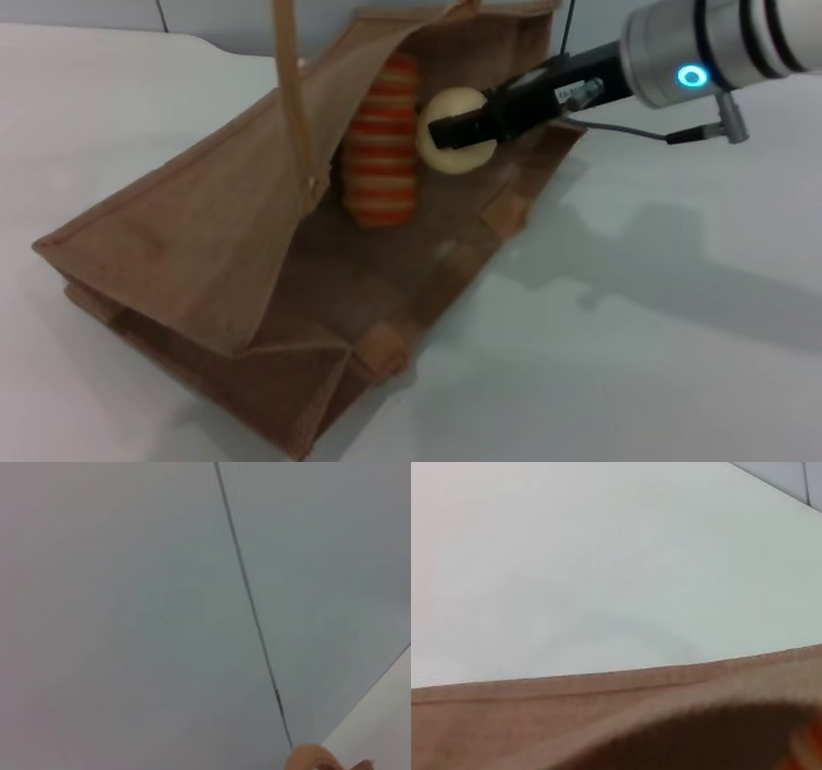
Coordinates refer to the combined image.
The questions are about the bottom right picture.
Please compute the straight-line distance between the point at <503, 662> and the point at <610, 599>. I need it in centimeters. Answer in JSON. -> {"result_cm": 7.7}
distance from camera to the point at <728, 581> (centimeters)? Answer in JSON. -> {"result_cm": 47.8}
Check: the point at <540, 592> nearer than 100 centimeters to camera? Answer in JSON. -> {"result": true}
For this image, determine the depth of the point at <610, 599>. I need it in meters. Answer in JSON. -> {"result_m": 0.497}
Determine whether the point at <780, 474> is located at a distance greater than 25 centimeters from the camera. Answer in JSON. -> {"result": true}
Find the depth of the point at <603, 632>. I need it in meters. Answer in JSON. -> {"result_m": 0.475}
